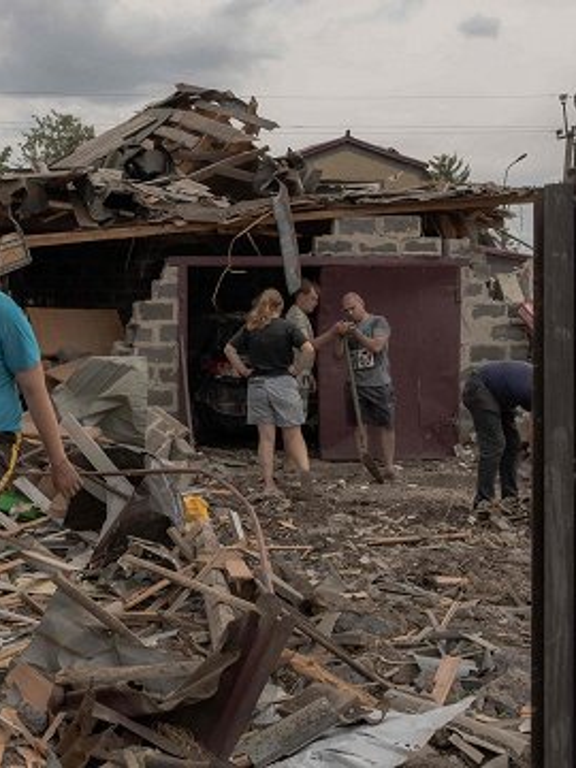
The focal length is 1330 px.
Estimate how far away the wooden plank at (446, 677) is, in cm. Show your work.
Edge pixels: (455, 656), (436, 703)
Physical span ≈ 24.5 cm
Span in pixels = √((455 - 436)² + (703 - 656)²) = 51 px
Distance from the camera = focal length × physical span / span in pixels = 1330 × 24.5 / 51 = 638.9 cm
